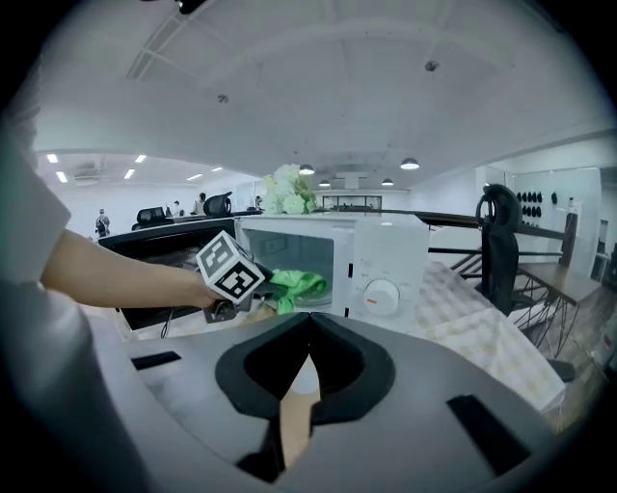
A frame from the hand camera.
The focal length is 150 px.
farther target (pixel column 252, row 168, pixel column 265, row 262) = pixel column 252, row 168
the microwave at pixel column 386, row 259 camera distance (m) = 0.15
